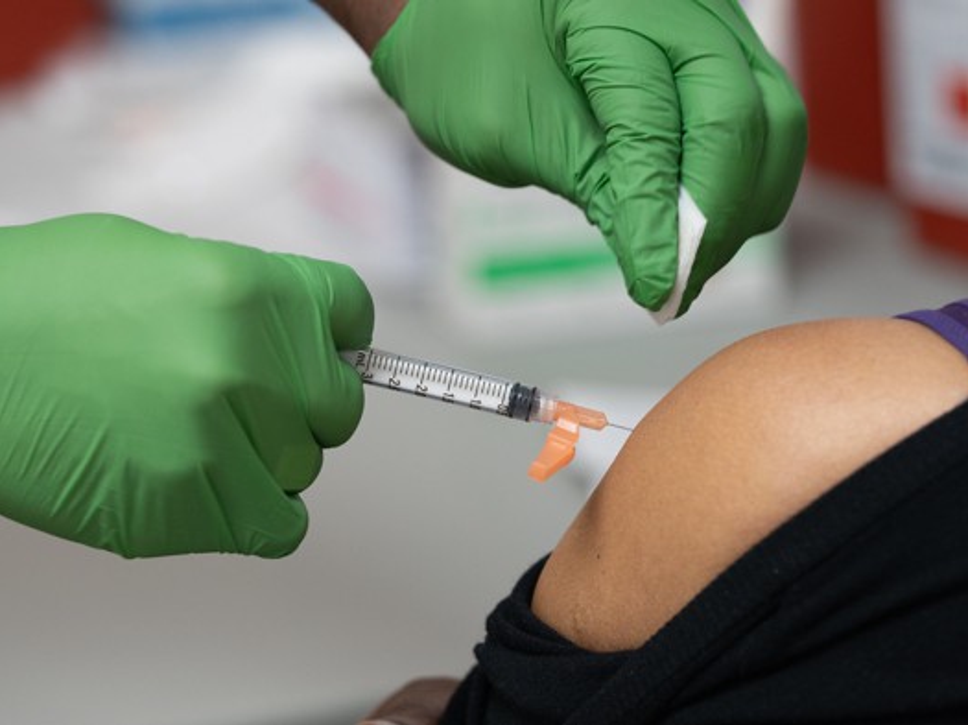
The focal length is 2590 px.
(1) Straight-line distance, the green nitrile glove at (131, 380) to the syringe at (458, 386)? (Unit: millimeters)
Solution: about 100 millimeters
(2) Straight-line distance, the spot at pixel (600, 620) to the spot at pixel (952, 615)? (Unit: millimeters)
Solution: about 91 millimeters
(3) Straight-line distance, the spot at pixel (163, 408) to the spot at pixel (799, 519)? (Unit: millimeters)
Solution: about 190 millimeters
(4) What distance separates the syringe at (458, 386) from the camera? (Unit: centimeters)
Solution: about 73.9 centimeters
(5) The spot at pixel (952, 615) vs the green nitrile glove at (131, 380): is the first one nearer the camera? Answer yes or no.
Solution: yes
